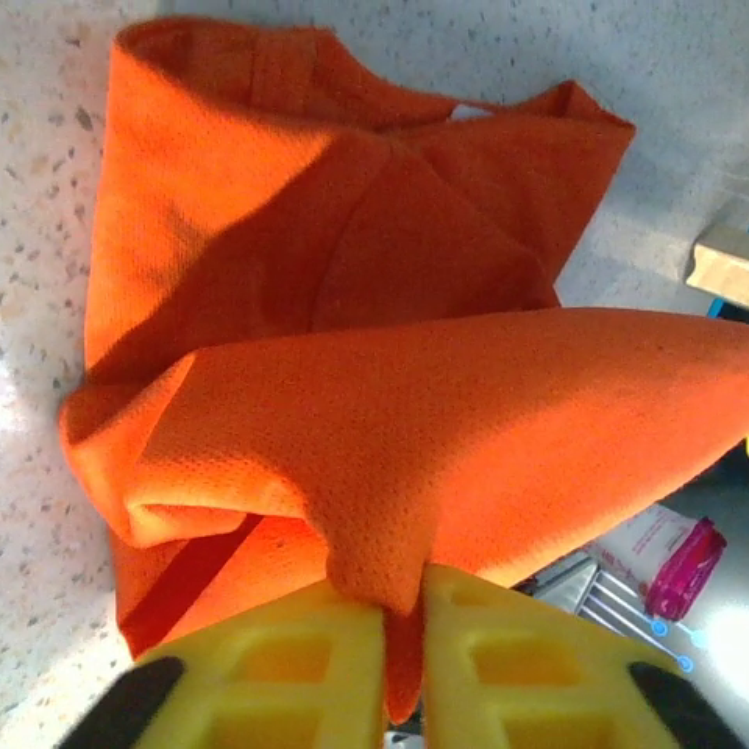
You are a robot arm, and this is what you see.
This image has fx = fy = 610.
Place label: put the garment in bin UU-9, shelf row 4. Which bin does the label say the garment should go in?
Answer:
Bin UU-9
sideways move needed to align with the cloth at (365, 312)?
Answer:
1.4 cm left.
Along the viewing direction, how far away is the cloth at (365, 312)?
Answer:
Approximately 21.0 cm.
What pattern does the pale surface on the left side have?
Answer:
Speckled
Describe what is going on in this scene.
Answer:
A yellow two-fingered gripper is pinching part of an orange knit garment that lies on a pale speckled surface. Sunlight and shadow fall across the fabric. On the right are some other items, including a white package with a bright pink end and a tan block-like object.
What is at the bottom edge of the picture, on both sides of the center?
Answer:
Yellow gripper fingers
